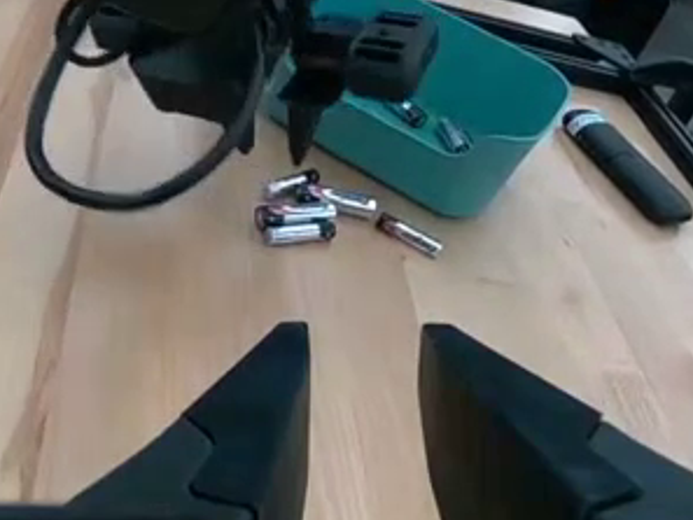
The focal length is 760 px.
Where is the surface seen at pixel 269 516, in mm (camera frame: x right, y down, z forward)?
(-7, 21, 64)

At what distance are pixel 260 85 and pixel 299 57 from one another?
0.064 meters

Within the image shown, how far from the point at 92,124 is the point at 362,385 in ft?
0.782

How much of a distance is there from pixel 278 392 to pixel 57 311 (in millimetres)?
301

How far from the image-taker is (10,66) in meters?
0.478

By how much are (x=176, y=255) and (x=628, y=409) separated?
10.38 inches

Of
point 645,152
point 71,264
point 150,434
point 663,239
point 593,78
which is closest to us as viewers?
point 150,434

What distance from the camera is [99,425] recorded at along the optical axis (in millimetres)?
317

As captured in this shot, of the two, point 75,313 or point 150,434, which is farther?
point 75,313

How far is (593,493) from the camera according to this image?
2.48 inches

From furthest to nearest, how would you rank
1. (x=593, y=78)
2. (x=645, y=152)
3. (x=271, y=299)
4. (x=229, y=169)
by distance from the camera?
(x=593, y=78), (x=645, y=152), (x=229, y=169), (x=271, y=299)

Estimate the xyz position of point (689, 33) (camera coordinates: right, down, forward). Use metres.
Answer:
(1.709, -1.138, 3.826)

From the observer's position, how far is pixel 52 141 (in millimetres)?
438

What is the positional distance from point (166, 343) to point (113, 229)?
3.19 inches

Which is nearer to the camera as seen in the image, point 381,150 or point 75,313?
point 75,313

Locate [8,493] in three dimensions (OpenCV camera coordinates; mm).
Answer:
(-130, 89, 284)

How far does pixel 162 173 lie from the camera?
1.475 feet

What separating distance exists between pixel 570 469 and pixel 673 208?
1.889 ft

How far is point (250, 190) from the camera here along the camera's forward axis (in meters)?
0.466

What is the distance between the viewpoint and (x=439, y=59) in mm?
576

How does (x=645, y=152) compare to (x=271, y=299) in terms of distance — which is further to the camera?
(x=645, y=152)

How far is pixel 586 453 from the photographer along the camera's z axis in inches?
2.76

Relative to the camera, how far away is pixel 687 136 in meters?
0.699
